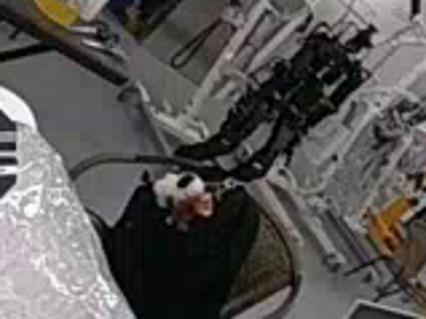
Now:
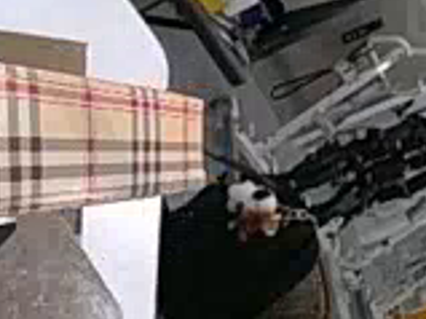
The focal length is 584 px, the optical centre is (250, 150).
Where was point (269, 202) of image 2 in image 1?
[195, 185]
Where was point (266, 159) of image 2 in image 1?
[193, 127]
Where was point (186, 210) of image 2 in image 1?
[123, 222]
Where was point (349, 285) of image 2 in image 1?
[317, 209]
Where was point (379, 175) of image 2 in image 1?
[301, 103]
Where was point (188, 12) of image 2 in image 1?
[44, 34]
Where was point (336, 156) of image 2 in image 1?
[255, 102]
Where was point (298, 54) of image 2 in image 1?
[186, 15]
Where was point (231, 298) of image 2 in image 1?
[197, 286]
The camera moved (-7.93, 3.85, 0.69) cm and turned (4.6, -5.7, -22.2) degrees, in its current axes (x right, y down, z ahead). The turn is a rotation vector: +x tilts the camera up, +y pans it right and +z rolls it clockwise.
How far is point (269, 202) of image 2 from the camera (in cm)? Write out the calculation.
Match in image 1: (195, 185)
Lens distortion: small
Without the rotation = (195, 185) rotated by (-4.6, 5.7, 22.2) degrees = (234, 219)
Shift in x = 234 − 269 = -35 px
Pixels from centre = 234 − 250 = -16 px
Depth = (focal length × move right − pixels from centre × move ahead) / shift = (584 × (-7.93) − (-16) × 0.69) / (-35) = (-4631.12 − (-11.04)) / (-35) = -4620.08 / (-35) = 132.0 cm
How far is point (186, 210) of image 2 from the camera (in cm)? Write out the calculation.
Match in image 1: (123, 222)
Lens distortion: small
Without the rotation = (123, 222) rotated by (-4.6, 5.7, 22.2) degrees = (154, 225)
Shift in x = 154 − 186 = -32 px
Pixels from centre = 154 − 250 = -96 px
Depth = (focal length × move right − pixels from centre × move ahead) / shift = (584 × (-7.93) − (-96) × 0.69) / (-32) = (-4631.12 − (-66.24)) / (-32) = -4564.88 / (-32) = 142.7 cm
